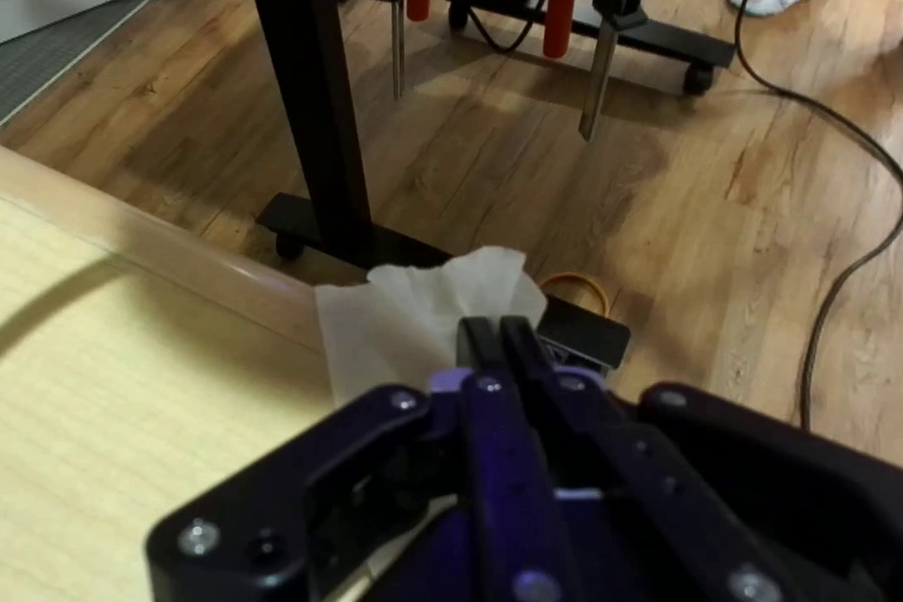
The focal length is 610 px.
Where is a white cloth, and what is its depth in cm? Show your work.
Location: (386, 335)
Edges: (323, 343), (546, 299)
Span in the image = √((546 − 323)² + (343 − 299)²) = 227 px
True span ≈ 6.7 cm
Depth = focal length × true span ÷ span in the image = 610 × 6.7 ÷ 227 = 18.0 cm
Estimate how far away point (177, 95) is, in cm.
142.3
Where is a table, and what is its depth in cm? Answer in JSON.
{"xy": [17, 377], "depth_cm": 19.2}
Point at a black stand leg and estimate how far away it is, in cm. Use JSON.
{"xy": [318, 118], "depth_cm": 79.3}
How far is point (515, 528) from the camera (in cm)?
7.8
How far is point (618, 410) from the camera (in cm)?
12.0
